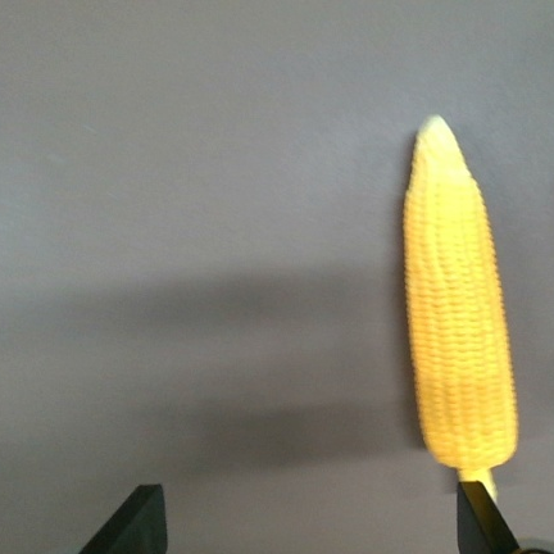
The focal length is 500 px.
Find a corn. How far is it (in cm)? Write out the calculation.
Location: (461, 352)
Opposite edges: (408, 313), (502, 301)
Size in pixels = √((502 − 408)² + (313 − 301)²) = 95 px
True size ≈ 4.8 cm
Distance = focal length × true size / size in pixels = 500 × 4.8 / 95 = 25.3 cm
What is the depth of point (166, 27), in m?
0.247
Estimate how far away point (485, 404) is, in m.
0.251
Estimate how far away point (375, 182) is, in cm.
26.5
